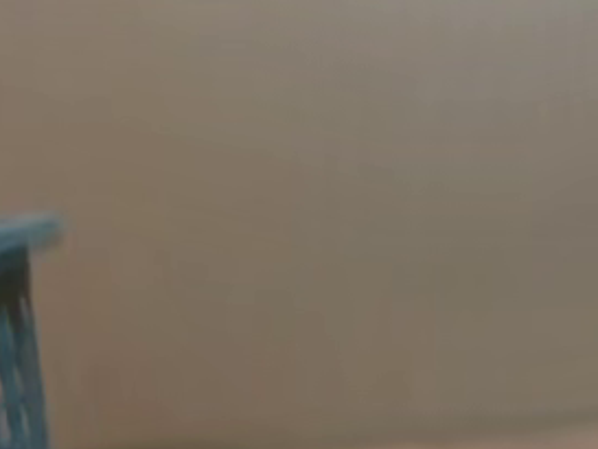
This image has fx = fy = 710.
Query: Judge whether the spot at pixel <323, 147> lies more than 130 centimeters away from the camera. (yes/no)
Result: no
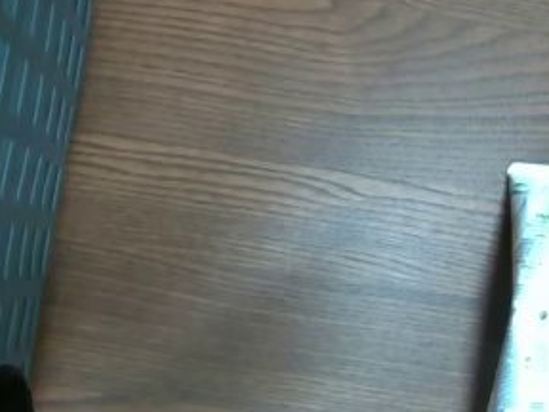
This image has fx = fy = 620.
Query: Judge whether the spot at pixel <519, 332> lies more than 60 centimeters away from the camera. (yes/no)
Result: no
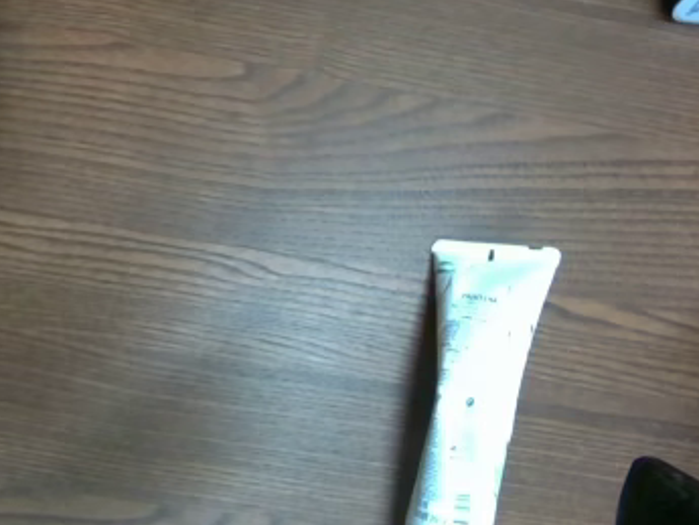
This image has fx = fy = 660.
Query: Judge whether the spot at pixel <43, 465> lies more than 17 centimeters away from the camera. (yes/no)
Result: yes
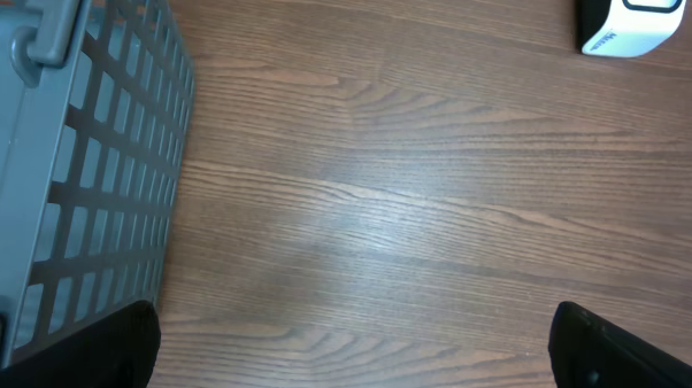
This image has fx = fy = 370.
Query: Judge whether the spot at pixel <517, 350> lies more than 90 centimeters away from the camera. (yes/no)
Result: no
